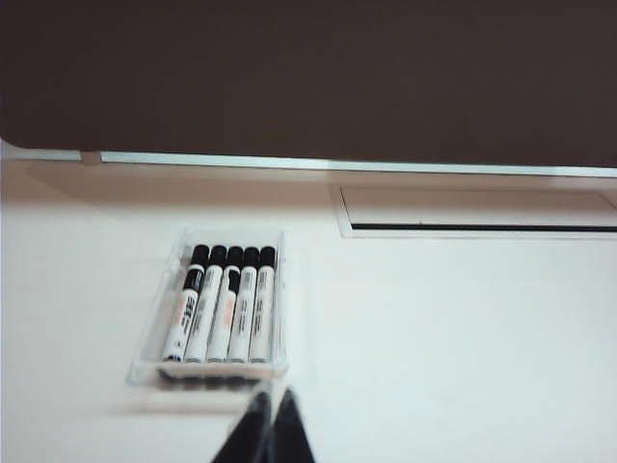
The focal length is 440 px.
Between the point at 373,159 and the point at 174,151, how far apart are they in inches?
10.21

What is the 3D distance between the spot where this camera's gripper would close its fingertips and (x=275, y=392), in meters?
0.242

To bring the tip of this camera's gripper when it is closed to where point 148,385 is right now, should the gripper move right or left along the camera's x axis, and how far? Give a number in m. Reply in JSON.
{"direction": "left", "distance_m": 0.112}

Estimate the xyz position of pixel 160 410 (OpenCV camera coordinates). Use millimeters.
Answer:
(-107, 122, 302)

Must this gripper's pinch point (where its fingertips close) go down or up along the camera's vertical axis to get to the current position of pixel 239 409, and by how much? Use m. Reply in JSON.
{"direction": "down", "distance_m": 0.086}

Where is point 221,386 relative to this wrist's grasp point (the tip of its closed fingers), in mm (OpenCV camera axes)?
(-61, 75, 227)

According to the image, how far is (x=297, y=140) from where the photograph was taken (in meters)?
0.558

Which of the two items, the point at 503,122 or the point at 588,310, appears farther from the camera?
the point at 503,122

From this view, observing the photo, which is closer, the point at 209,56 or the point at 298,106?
the point at 209,56

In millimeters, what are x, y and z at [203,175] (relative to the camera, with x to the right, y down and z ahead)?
(-146, -75, 568)

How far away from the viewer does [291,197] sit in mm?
543

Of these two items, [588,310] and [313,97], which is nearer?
[588,310]

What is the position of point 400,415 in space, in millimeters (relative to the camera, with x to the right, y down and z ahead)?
(60, 131, 316)

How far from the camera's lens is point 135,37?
18.06 inches

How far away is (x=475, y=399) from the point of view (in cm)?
33.3

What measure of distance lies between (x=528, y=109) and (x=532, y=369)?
34.9 cm

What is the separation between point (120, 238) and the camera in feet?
1.469

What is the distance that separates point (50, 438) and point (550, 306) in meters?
0.427

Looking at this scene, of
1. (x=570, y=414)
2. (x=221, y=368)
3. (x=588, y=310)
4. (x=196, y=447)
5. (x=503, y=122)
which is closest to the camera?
(x=196, y=447)

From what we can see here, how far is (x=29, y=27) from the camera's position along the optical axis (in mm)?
442

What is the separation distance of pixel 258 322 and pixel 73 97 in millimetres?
350

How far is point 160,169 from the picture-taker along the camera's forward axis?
569 mm

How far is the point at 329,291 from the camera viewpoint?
413 mm

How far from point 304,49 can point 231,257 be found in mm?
243

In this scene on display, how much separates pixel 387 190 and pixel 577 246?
23.2 centimetres

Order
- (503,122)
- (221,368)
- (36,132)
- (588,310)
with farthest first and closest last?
(503,122) > (36,132) > (588,310) > (221,368)

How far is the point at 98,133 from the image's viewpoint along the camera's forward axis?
0.528m
